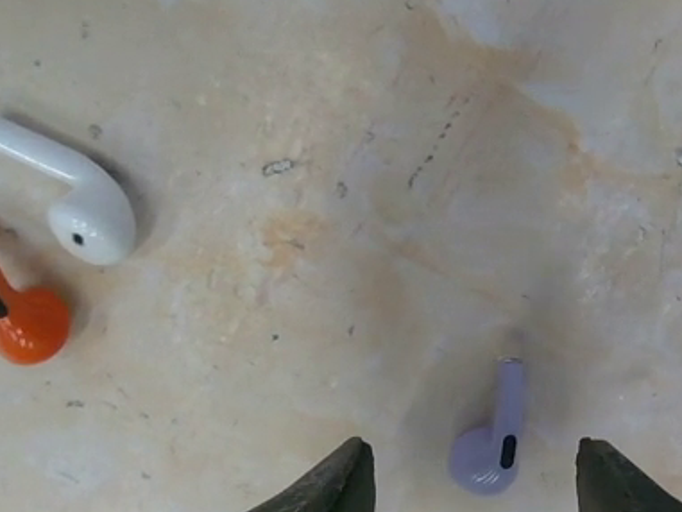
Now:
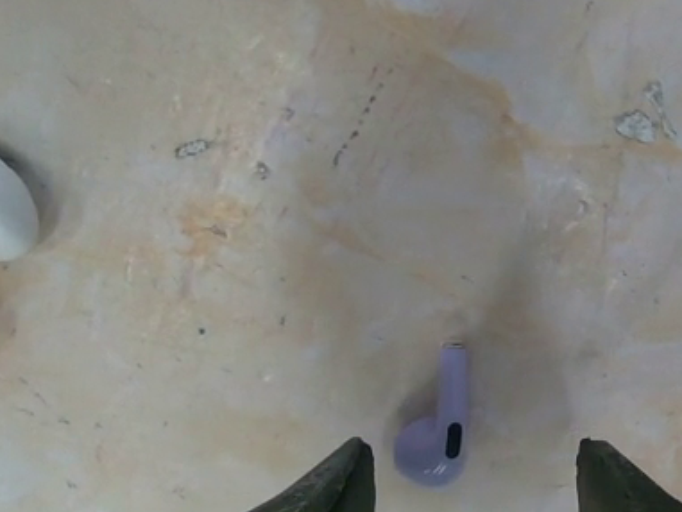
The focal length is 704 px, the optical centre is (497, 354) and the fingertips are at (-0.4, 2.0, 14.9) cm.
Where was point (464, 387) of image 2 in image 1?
[519, 401]
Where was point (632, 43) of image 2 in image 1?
out of view
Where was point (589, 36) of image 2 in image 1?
[656, 72]
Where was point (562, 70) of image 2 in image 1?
[629, 103]
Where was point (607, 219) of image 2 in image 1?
[665, 245]
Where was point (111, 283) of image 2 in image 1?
[196, 289]
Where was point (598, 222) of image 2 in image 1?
[656, 248]
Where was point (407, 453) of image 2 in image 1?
[460, 462]
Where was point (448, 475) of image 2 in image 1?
[500, 484]
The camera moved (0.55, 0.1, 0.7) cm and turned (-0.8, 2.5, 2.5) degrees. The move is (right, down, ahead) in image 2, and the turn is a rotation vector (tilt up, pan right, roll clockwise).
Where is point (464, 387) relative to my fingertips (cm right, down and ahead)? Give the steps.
Same point in image 1: (519, 401)
Lens distortion: small
Corrected for the turn = (519, 401) rotated by (0.8, -2.5, -2.5) degrees = (490, 391)
Parallax in x = 490 - 464 = 26 px
Pixels from centre = 490 - 497 = -7 px
Depth = (focal length · move right - pixels from centre · move ahead) / parallax = (704 · 0.55 - (-7) · 0.7) / 26 = (387.2 - (-4.9)) / 26 = 392.1 / 26 = 15.1 cm
Right of the camera = (x - centre x) · depth / focal length = (464 - 497) · 15.1 / 704 = -0.7 cm
Down from the camera = (y - centre y) · depth / focal length = (387 - 354) · 15.1 / 704 = 0.7 cm
From the fingertips = (right, down, depth) - fingertips = (-0.7, 0.7, 15.1) - (-0.4, 2.0, 14.9) = (-0.3, -1.3, 0.2) cm
Between the fingers? maybe
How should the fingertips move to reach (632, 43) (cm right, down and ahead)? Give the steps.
Same point in image 1: out of view, so can't triangulate
Depth by eye ≈ 13.4 cm
Right of the camera = (x - centre x) · depth / focal length = (632 - 497) · 13.4 / 704 = 2.6 cm
Down from the camera = (y - centre y) · depth / focal length = (43 - 354) · 13.4 / 704 = -5.9 cm
From the fingertips = (right, down, depth) - fingertips = (2.6, -5.9, 13.4) - (-0.4, 2.0, 14.9) = (3.0, -7.9, -1.5) cm
Between the fingers? no
